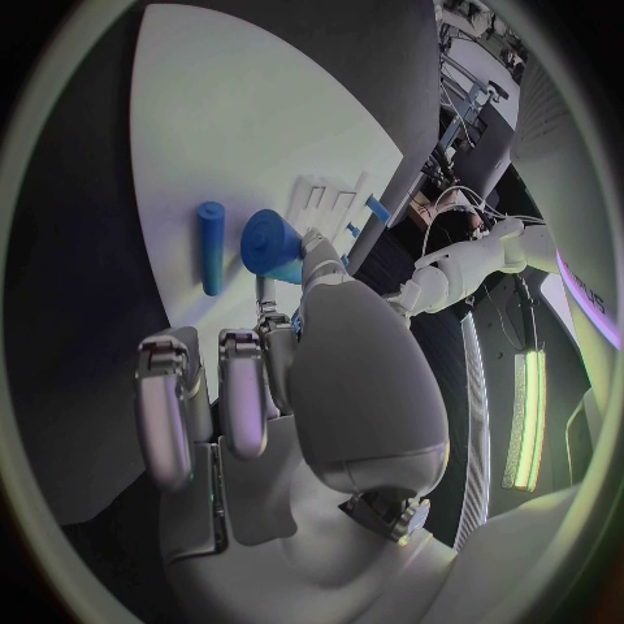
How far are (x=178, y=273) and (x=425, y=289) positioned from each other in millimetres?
408

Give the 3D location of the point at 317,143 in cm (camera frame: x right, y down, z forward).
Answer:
(0.7, -9.9, 10.6)

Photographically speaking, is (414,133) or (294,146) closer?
(294,146)

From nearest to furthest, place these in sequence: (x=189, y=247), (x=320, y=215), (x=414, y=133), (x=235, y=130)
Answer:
(x=235, y=130) → (x=189, y=247) → (x=320, y=215) → (x=414, y=133)

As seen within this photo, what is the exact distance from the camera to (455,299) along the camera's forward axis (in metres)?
0.326

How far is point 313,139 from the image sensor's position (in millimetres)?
101

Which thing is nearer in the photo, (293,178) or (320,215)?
(293,178)

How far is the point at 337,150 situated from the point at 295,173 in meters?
0.048

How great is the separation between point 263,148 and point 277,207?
44 mm

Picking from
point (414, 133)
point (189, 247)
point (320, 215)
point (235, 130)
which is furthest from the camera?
point (414, 133)

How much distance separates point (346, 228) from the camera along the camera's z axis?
253 mm

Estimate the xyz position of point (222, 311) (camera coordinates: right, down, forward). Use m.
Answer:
(-0.079, 0.000, 0.150)

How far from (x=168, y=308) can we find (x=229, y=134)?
9.2cm

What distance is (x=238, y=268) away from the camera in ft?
0.435

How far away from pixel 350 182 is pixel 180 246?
18.2 cm

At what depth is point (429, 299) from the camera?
12.77 inches

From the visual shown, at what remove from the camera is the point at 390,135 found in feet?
0.568

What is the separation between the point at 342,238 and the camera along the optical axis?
274 millimetres

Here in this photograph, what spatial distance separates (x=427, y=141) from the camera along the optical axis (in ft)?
1.027

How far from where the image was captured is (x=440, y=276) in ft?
1.023

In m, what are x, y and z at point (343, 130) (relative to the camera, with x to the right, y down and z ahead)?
(0.029, -0.120, 0.113)

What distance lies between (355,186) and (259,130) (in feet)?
0.524
